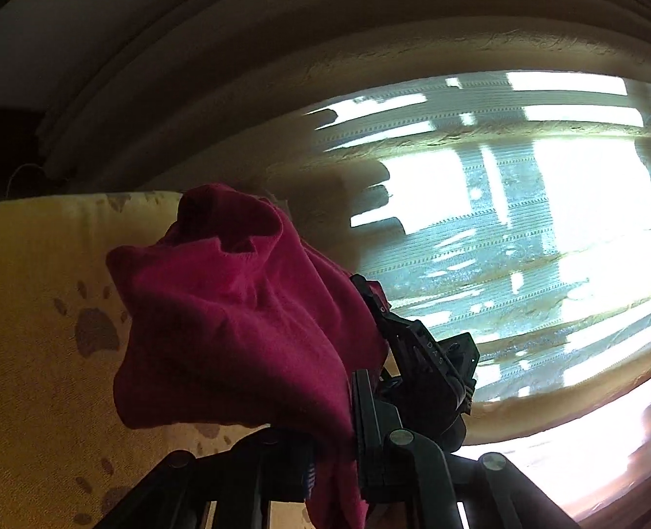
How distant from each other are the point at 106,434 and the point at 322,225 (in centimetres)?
52.6

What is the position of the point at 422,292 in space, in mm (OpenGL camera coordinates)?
(194, -54, -579)

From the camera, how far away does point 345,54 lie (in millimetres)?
457

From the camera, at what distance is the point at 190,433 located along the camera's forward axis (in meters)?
0.222

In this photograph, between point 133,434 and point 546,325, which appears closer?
point 133,434

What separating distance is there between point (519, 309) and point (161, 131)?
2.911ft

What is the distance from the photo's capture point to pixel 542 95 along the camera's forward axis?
43.2 cm

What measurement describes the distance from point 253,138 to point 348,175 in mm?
195

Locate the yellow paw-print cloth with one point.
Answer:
(18, 346)

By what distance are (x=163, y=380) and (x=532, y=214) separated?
0.662 m

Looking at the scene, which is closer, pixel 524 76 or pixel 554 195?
pixel 524 76

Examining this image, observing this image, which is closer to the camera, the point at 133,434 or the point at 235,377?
the point at 235,377

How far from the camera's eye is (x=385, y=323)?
0.231 m

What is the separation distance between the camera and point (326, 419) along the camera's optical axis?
0.269ft

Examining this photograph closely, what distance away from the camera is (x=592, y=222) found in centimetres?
47.8

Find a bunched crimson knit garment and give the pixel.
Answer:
[237,307]

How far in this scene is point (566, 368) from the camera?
0.549m

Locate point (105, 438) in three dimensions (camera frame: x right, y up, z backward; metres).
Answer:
(-0.156, -0.113, -0.141)

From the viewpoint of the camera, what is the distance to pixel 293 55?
480 millimetres
